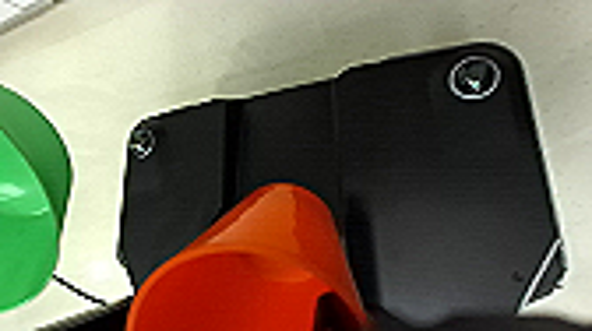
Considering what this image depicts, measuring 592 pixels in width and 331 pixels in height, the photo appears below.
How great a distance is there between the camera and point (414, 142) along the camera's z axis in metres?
0.399

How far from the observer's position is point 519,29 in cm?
61.7

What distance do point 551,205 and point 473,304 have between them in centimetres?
13.4

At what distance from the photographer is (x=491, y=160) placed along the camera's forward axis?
0.366m

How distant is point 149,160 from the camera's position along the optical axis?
587 millimetres

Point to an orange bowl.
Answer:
(251, 269)

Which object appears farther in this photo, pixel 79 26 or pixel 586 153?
pixel 79 26

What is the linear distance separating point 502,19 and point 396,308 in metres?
0.596

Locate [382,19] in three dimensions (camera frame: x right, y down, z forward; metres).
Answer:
(0.196, -0.331, 0.719)

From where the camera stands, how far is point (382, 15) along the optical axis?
71.9cm

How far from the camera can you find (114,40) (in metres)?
1.014

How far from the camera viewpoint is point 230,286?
5.48 inches

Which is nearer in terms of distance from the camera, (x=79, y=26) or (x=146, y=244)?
(x=146, y=244)

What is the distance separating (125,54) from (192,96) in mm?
293

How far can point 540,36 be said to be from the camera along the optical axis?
60.2 centimetres

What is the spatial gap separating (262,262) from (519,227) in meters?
0.324

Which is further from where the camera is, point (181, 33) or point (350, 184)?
point (181, 33)

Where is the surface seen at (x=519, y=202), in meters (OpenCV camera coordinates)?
(0.246, 0.041, 0.349)
